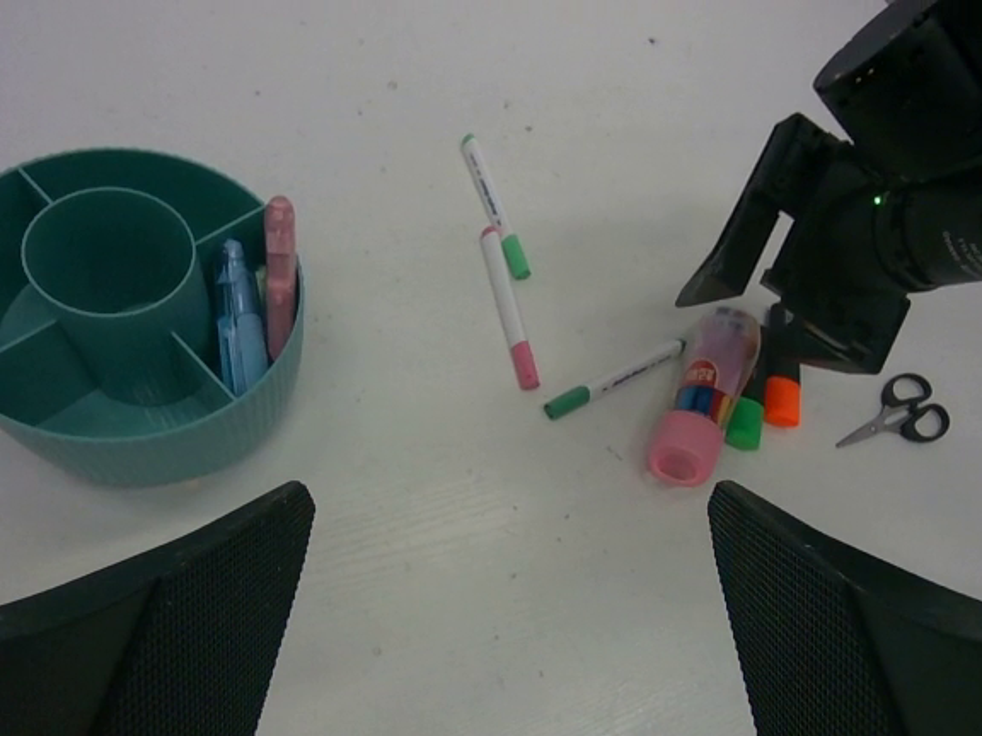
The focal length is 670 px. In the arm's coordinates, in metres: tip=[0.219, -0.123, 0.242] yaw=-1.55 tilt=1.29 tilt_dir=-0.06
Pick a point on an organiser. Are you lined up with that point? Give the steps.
Organiser: at (86, 447)
Where the gripper would land, going straight down: (391, 640)
Offset right in the image ≈ -0.138 m
Offset up in the image ≈ 0.060 m
Image right, in the arm's axes = (cos(yaw), sin(yaw)) = (cos(-1.55), sin(-1.55)) = (0.021, -1.000)
Image up, in the arm's axes = (-sin(yaw), cos(yaw)) = (1.000, 0.021)
Move = offset right × image right + offset up × image up = -0.138 × (0.021, -1.000) + 0.060 × (1.000, 0.021) = (0.057, 0.139) m
Target = tip + move = (0.219, -0.123) + (0.057, 0.139) = (0.276, 0.016) m
Length of the move = √(0.057² + 0.139²) = 0.150 m
Lined up (within 0.02 m)? 0.150 ≥ 0.02, so no
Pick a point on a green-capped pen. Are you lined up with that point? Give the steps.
Green-capped pen: at (490, 205)
Where the gripper would land, going straight down: (391, 640)
Offset right in the image ≈ 0.039 m
Offset up in the image ≈ 0.298 m
Image right, in the arm's axes = (cos(yaw), sin(yaw)) = (cos(-1.55), sin(-1.55)) = (0.021, -1.000)
Image up, in the arm's axes = (-sin(yaw), cos(yaw)) = (1.000, 0.021)
Move = offset right × image right + offset up × image up = 0.039 × (0.021, -1.000) + 0.298 × (1.000, 0.021) = (0.299, -0.033) m
Target = tip + move = (0.219, -0.123) + (0.299, -0.033) = (0.518, -0.156) m
Length of the move = √(0.299² + (-0.033)²) = 0.301 m
Lined up (within 0.02 m)? 0.301 ≥ 0.02, so no
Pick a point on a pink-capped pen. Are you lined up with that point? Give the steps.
Pink-capped pen: at (508, 310)
Where the gripper would land, going straight down: (391, 640)
Offset right in the image ≈ 0.056 m
Offset up in the image ≈ 0.213 m
Image right, in the arm's axes = (cos(yaw), sin(yaw)) = (cos(-1.55), sin(-1.55)) = (0.021, -1.000)
Image up, in the arm's axes = (-sin(yaw), cos(yaw)) = (1.000, 0.021)
Move = offset right × image right + offset up × image up = 0.056 × (0.021, -1.000) + 0.213 × (1.000, 0.021) = (0.214, -0.052) m
Target = tip + move = (0.219, -0.123) + (0.214, -0.052) = (0.433, -0.175) m
Length of the move = √(0.214² + (-0.052)²) = 0.220 m
Lined up (within 0.02 m)? 0.220 ≥ 0.02, so no
